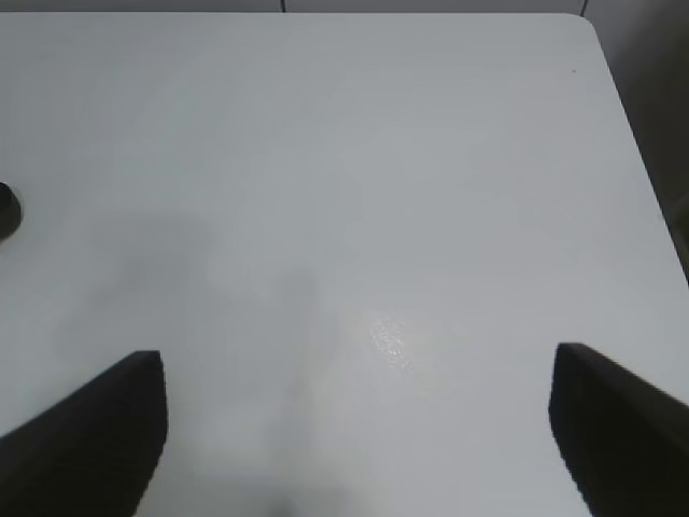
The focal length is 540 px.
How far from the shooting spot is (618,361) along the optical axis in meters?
0.374

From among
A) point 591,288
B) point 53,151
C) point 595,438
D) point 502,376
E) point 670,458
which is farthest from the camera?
point 53,151

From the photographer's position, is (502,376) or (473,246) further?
(473,246)

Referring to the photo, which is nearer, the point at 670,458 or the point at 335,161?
the point at 670,458

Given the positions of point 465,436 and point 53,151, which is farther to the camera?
point 53,151

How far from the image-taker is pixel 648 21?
70.4cm

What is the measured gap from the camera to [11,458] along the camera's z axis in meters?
0.077

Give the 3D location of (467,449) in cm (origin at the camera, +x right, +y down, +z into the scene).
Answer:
(7.6, 13.0, 33.7)

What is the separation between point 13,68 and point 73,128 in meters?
0.117

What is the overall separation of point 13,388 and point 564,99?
0.527m

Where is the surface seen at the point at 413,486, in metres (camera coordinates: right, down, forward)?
(0.041, 0.147, 0.323)

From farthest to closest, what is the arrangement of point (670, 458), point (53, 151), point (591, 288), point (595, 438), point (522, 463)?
point (53, 151) → point (591, 288) → point (522, 463) → point (595, 438) → point (670, 458)

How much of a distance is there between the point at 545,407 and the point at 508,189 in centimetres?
19.1

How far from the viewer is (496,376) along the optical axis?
1.200 feet

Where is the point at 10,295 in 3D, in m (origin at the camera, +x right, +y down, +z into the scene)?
(-0.238, 0.040, 0.387)

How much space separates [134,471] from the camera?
0.105m

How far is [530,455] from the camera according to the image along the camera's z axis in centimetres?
33.6

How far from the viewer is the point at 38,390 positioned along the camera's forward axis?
0.347 metres

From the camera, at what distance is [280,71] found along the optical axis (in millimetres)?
553

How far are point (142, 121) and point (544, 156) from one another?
0.369m

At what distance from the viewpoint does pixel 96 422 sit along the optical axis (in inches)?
3.59

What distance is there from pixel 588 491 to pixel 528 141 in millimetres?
440

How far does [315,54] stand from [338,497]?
1.420 ft
